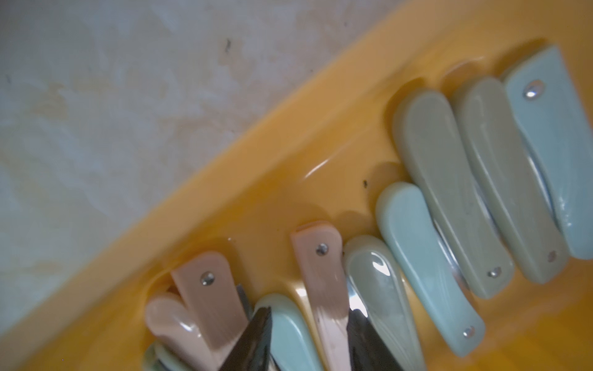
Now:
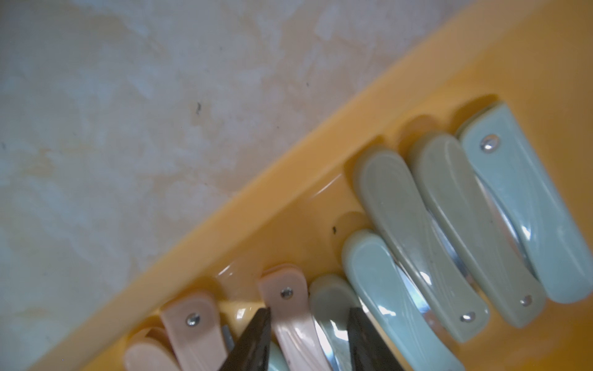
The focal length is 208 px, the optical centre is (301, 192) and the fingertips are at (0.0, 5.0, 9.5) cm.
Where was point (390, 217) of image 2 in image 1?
[428, 166]
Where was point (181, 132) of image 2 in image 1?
[207, 72]
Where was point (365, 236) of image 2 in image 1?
[402, 187]
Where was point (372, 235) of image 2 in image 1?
[409, 186]
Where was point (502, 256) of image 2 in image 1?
[534, 211]
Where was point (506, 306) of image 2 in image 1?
[533, 262]
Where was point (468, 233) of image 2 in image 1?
[502, 186]
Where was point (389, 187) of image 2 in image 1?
[428, 133]
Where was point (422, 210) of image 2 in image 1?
[463, 158]
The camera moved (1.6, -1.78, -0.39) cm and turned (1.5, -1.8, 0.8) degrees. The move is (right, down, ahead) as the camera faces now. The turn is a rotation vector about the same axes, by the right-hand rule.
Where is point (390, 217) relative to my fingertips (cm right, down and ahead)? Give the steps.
In image 1: (428, 166)
Lens distortion: small
With the camera's turn undone = (428, 166) rotated by (-1.5, 1.8, -0.8) degrees = (436, 169)
Parallax in y = 169 - 217 = -48 px
Pixels from centre = 169 - 192 = -23 px
Depth = (focal length * move down - pixels from centre * move ahead) / parallax = (208 * (-1.78) - (-23) * (-0.39)) / (-48) = (-370.24 - 8.97) / (-48) = -379.21 / (-48) = 7.9 cm
Right of the camera = (x - centre x) * depth / focal length = (390 - 301) * 7.9 / 208 = 3.4 cm
Down from the camera = (y - centre y) * depth / focal length = (217 - 192) * 7.9 / 208 = 0.9 cm
From the fingertips = (right, down, depth) - fingertips = (3.4, 0.9, 7.9) - (0.0, 5.0, 9.5) = (3.4, -4.1, -1.6) cm
Is that point where the fingertips would close? no
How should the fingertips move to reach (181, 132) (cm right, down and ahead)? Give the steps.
In image 1: (207, 72)
Lens distortion: small
With the camera's turn undone = (207, 72) rotated by (-1.5, 1.8, -0.8) degrees = (214, 82)
Parallax in y = 82 - 132 = -50 px
Pixels from centre = 82 - 192 = -110 px
Depth = (focal length * move down - pixels from centre * move ahead) / parallax = (208 * (-1.78) - (-110) * (-0.39)) / (-50) = (-370.24 - 42.9) / (-50) = -413.14 / (-50) = 8.3 cm
Right of the camera ≈ -4.8 cm
Down from the camera ≈ -2.2 cm
From the fingertips = (right, down, depth) - fingertips = (-4.8, -2.2, 8.3) - (0.0, 5.0, 9.5) = (-4.8, -7.2, -1.2) cm
Is that point where the fingertips would close? no
